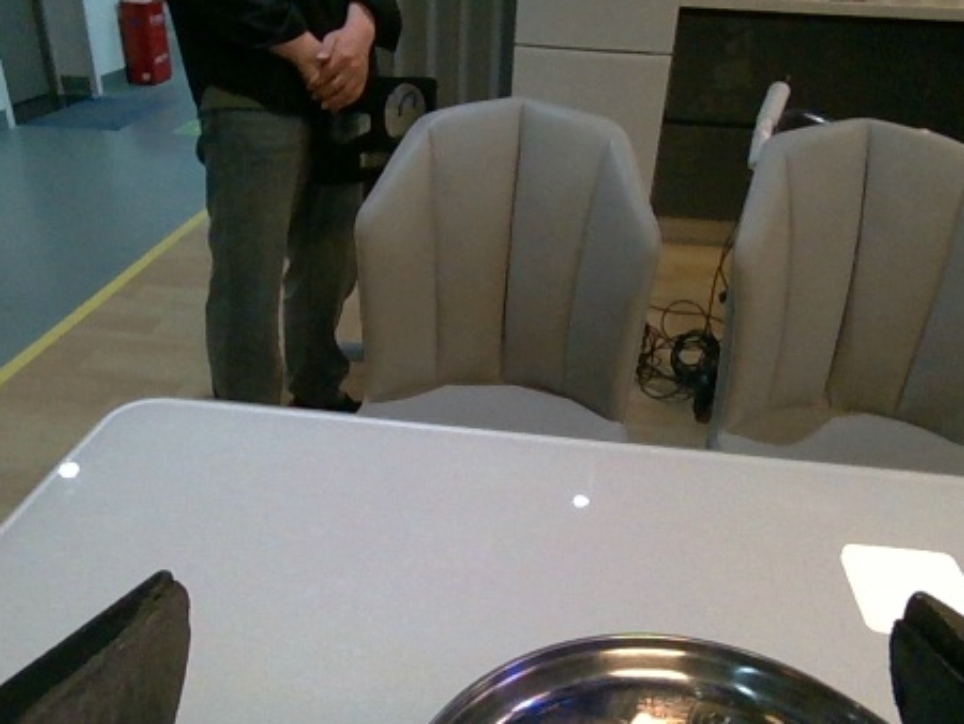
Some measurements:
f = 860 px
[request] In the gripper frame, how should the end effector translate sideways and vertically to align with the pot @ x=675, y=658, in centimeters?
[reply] The gripper should go 9.0 centimeters right and 21.3 centimeters down.
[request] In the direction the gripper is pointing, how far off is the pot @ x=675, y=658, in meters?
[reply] Around 0.206 meters to go.
